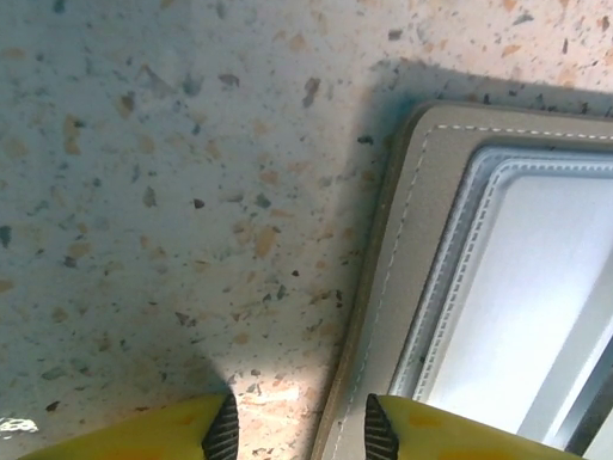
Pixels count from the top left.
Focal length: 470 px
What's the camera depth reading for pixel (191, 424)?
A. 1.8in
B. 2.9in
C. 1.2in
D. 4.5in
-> B
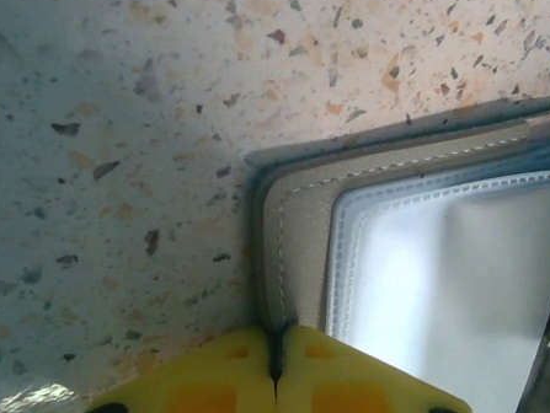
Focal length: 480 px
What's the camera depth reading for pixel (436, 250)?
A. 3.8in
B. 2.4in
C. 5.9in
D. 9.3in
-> A
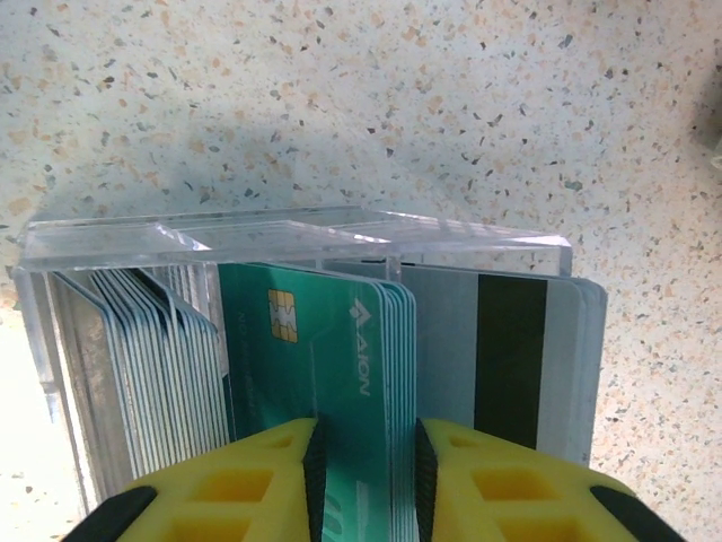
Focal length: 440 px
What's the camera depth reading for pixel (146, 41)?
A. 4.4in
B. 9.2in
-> A
